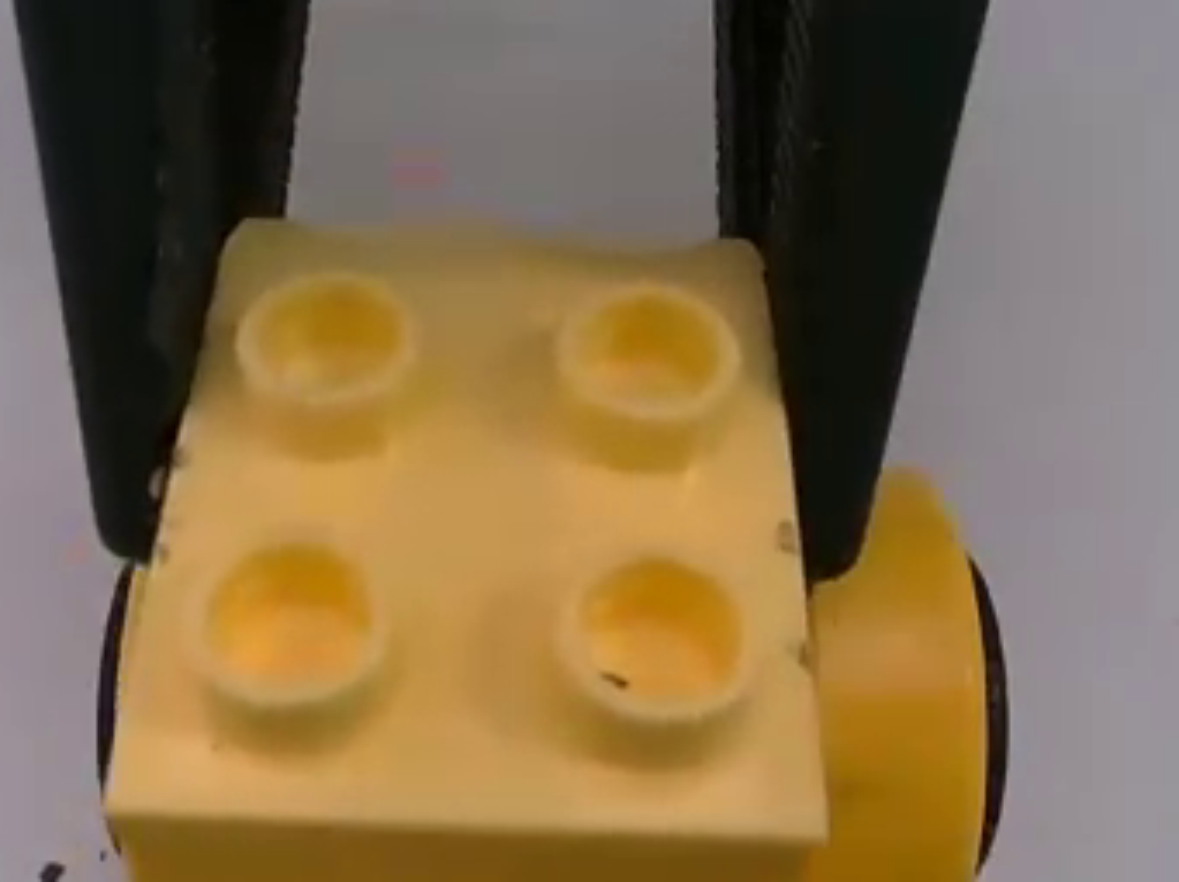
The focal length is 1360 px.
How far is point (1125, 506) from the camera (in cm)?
13.1
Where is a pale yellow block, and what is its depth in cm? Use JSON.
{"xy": [388, 748], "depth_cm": 6.5}
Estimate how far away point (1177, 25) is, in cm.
17.5
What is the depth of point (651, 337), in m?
0.076
